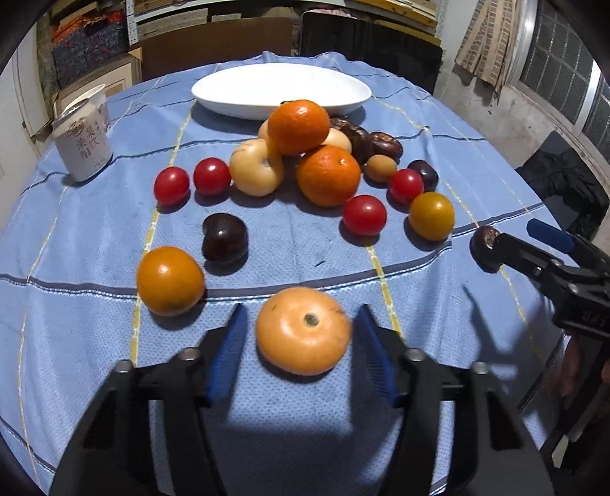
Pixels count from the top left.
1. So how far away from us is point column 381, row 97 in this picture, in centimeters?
35.8 centimeters
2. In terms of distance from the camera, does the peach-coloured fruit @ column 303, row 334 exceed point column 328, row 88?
no
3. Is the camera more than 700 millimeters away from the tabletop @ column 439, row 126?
no
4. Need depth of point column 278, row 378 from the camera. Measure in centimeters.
10.8 centimeters
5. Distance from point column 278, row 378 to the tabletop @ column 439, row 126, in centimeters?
42.4 centimeters
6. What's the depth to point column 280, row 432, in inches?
3.6 inches
